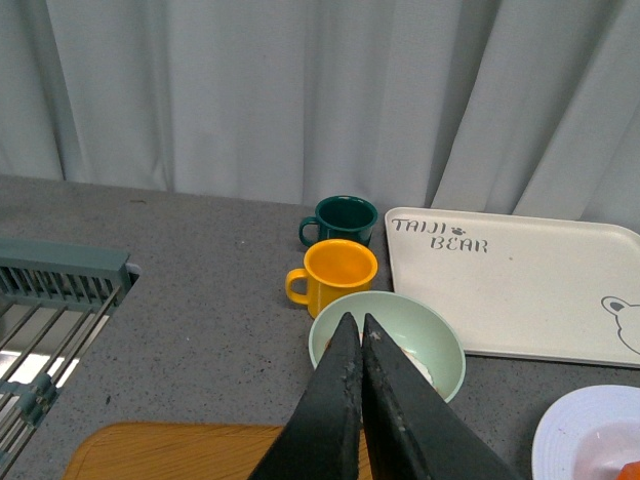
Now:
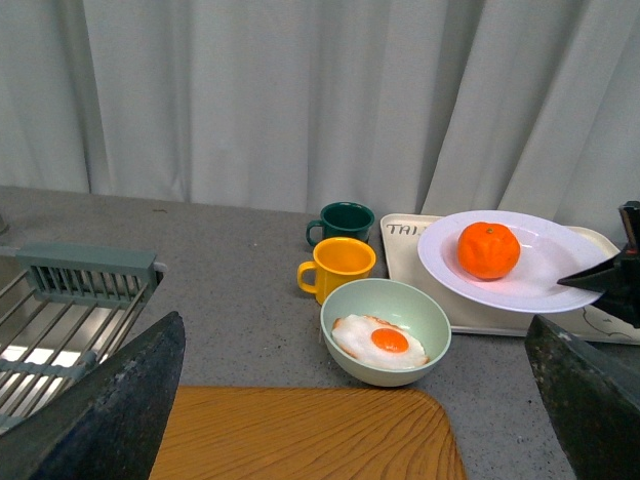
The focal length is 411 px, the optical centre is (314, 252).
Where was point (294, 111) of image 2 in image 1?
[287, 89]
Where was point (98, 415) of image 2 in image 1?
on the gripper
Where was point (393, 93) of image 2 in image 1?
[402, 70]
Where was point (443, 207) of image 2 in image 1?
[457, 200]
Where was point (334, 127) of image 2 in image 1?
[334, 109]
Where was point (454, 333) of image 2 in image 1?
[468, 357]
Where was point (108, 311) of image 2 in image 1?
[79, 314]
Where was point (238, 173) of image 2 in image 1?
[225, 160]
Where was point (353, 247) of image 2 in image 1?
[351, 252]
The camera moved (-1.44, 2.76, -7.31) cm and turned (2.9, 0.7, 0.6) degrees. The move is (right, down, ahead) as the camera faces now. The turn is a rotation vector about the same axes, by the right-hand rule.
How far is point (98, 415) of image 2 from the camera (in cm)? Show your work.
Same point in image 1: it moves with the camera, so can't triangulate
Depth by eye ≈ 6.6 cm
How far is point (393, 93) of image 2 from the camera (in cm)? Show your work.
Same point in image 1: (402, 70)
Lens distortion: small
Without the rotation = (402, 70) rotated by (-2.9, -0.7, -0.6) degrees = (393, 94)
Parallax in y = 94 − 93 = 1 px, too small to triangulate
Depth by eye ≈ 59.2 cm
